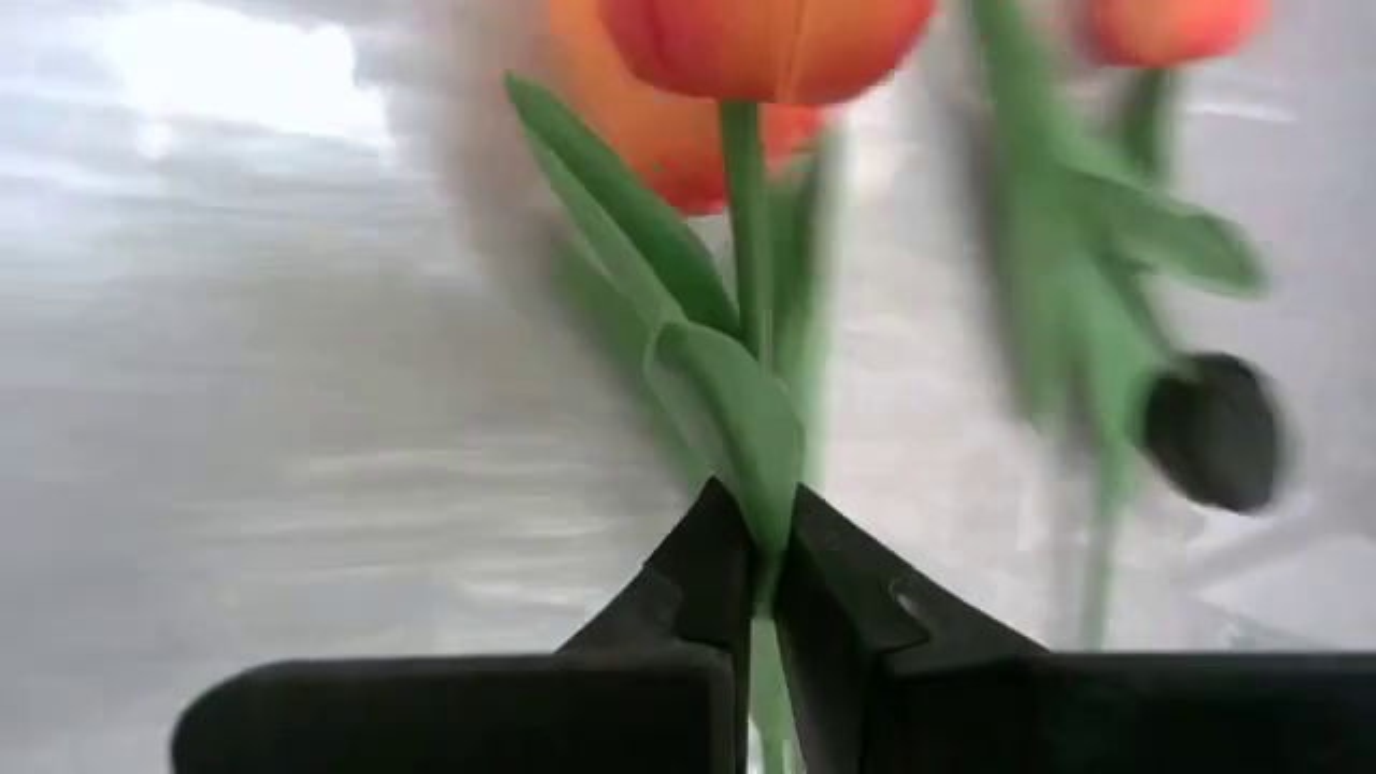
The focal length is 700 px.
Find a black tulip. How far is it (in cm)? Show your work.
Pixel: (1215, 433)
Edge pixels: (1201, 503), (1231, 355)
Size in pixels = √((1231 - 1201)² + (503 - 355)²) = 151 px
Physical size ≈ 3.9 cm
Distance = focal length · physical size / size in pixels = 700 · 3.9 / 151 = 18.1 cm
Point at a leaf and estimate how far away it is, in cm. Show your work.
Pixel: (667, 244)
Edge pixels: (516, 75), (736, 326)
Size in pixels = √((736 - 516)² + (326 - 75)²) = 334 px
Physical size ≈ 5.0 cm
Distance = focal length · physical size / size in pixels = 700 · 5.0 / 334 = 10.5 cm
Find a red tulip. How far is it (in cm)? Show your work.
Pixel: (1153, 33)
Edge pixels: (1093, 33), (1250, 33)
Size in pixels = 1250 - 1093 = 157 px
Physical size ≈ 3.3 cm
Distance = focal length · physical size / size in pixels = 700 · 3.3 / 157 = 14.7 cm
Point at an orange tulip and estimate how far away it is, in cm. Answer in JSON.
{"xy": [656, 127], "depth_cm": 10.6}
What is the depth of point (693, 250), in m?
0.109
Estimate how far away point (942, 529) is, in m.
0.169
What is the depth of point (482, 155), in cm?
10.1
